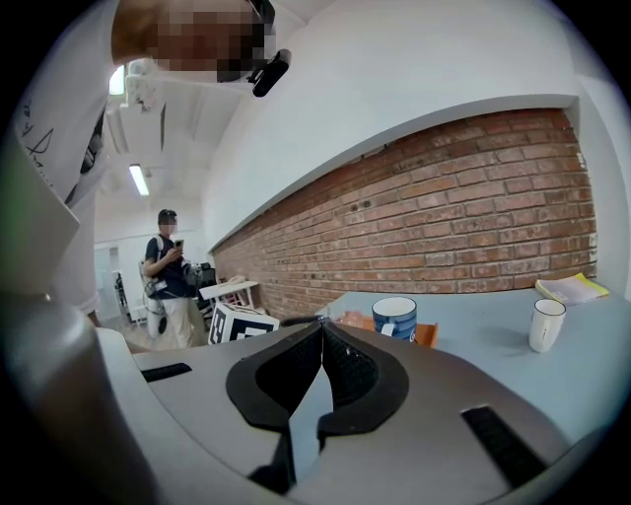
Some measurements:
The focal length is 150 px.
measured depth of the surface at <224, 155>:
5.5 feet
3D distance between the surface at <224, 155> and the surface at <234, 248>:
4.5 feet
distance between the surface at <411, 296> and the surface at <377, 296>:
0.5 feet
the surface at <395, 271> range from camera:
2.1 feet
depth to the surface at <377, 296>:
2.2 feet
